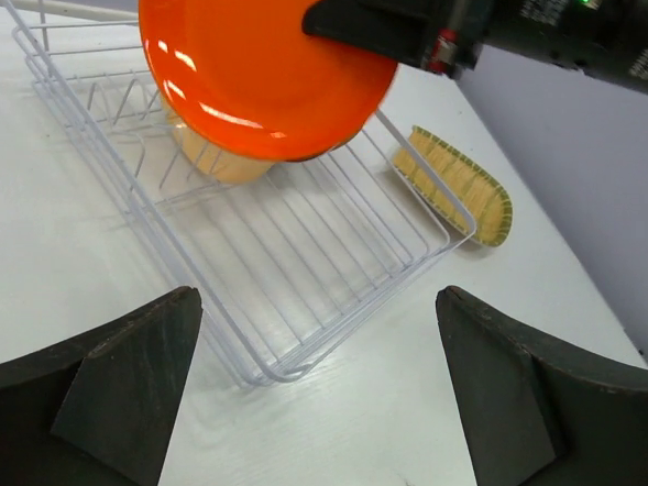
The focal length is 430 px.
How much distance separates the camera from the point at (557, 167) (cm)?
~82.7 cm.

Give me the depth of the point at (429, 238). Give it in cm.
~60.6 cm.

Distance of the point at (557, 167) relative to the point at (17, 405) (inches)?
~36.6 in.

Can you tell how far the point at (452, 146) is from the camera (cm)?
~69.9 cm.

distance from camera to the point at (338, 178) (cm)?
~58.4 cm.

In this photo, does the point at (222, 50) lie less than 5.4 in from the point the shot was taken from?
No.

